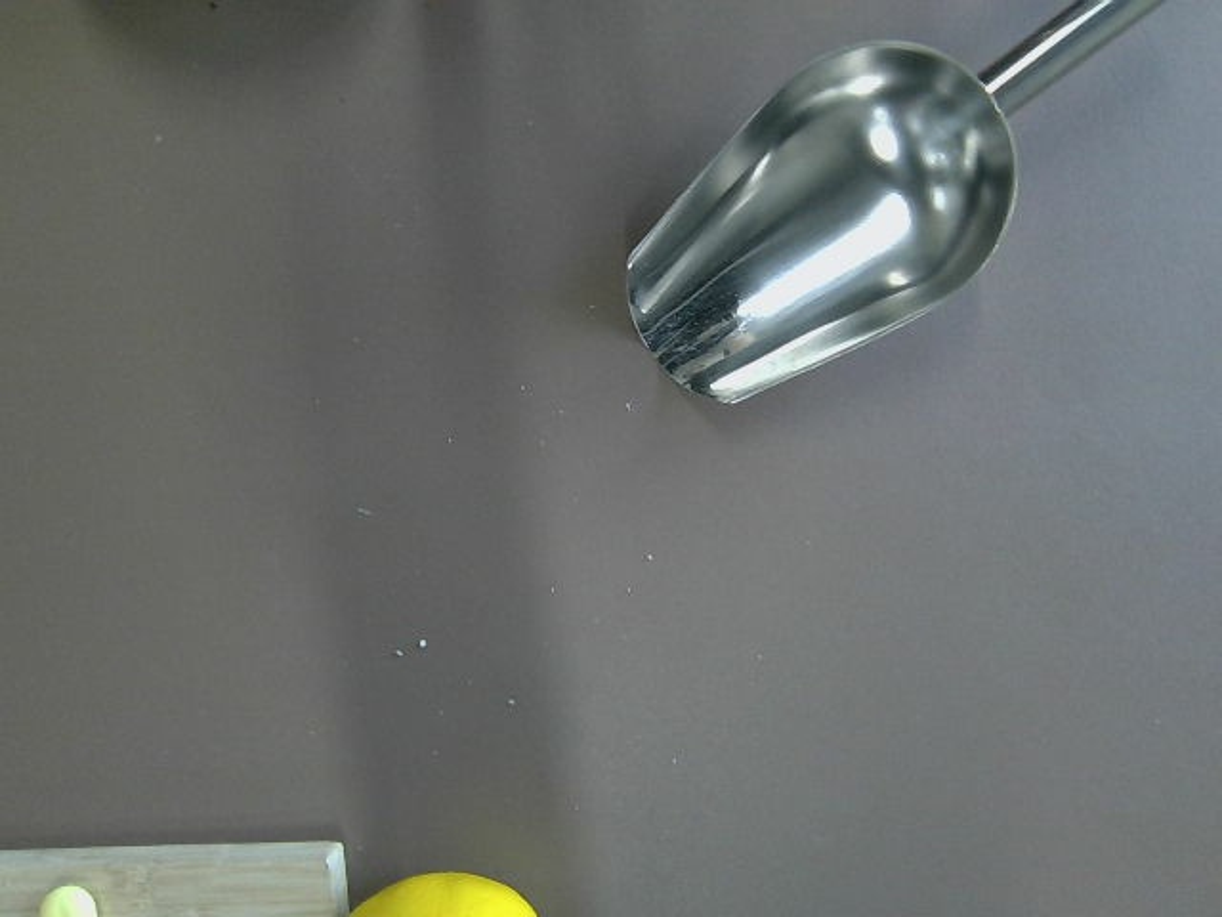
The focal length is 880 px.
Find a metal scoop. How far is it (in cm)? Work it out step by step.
Pixel: (831, 220)
Endpoints: (801, 75), (986, 260)
Apparent size = √((986 - 801)² + (260 - 75)²) = 262 px
Actual size ≈ 9.8 cm
Distance = focal length · actual size / apparent size = 880 · 9.8 / 262 = 32.9 cm
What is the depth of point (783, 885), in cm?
37.6
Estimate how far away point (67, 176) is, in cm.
36.7
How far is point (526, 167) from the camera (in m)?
0.360
